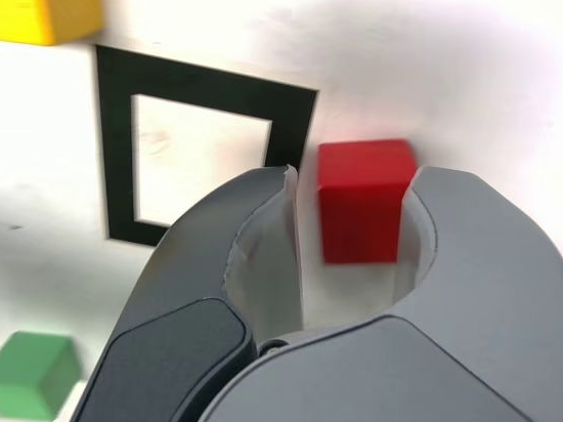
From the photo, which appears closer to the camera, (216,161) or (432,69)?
(432,69)

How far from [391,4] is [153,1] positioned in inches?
3.63

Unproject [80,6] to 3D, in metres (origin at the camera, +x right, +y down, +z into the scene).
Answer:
(-0.072, -0.073, 0.142)

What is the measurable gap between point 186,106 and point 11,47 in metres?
0.077

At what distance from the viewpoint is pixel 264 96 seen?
0.567 ft

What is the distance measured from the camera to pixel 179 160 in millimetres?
194

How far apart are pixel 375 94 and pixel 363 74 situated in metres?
0.010

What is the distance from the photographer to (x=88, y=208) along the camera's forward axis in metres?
0.214

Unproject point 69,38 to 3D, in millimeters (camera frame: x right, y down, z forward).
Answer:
(-73, -59, 137)

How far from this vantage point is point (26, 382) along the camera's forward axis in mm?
250

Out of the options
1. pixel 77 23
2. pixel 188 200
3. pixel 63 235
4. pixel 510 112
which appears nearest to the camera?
pixel 77 23

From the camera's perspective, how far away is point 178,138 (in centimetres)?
18.7

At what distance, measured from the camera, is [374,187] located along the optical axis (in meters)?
0.137

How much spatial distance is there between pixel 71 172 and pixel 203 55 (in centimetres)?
9.4

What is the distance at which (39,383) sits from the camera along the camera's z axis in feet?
0.818

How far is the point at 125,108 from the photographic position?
18.1 cm

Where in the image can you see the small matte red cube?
(363, 199)

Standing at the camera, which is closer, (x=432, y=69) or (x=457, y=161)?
(x=432, y=69)
